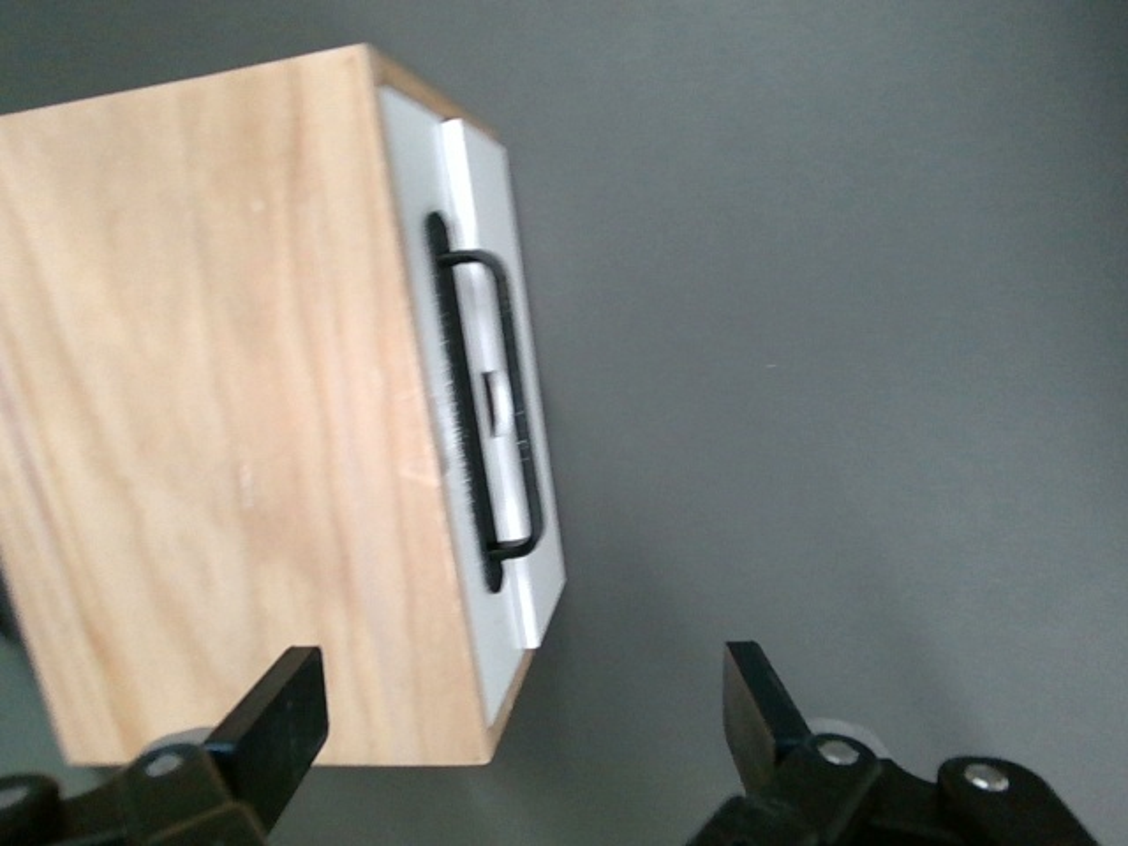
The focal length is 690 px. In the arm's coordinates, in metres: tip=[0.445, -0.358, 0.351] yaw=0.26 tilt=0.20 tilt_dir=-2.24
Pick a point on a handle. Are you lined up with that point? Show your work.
Handle: pixel (485, 406)
Going straight down, the gripper lands at: (630, 415)
Error right in the image ≈ -0.074 m
Error up in the image ≈ 0.029 m
Image right, in the arm's axes = (cos(yaw), sin(yaw)) = (cos(0.26), sin(0.26)) = (0.966, 0.257)
Image up, in the arm's axes = (-sin(yaw), cos(yaw)) = (-0.257, 0.966)
Move = error right × image right + error up × image up = -0.074 × (0.966, 0.257) + 0.029 × (-0.257, 0.966) = (-0.079, 0.009) m
Goal = tip + move = (0.445, -0.358) + (-0.079, 0.009) = (0.366, -0.349) m
Distance to move = √((-0.079)² + 0.009²) = 0.080 m
Lined up (within 0.02 m)? 0.080 ≥ 0.02, so no
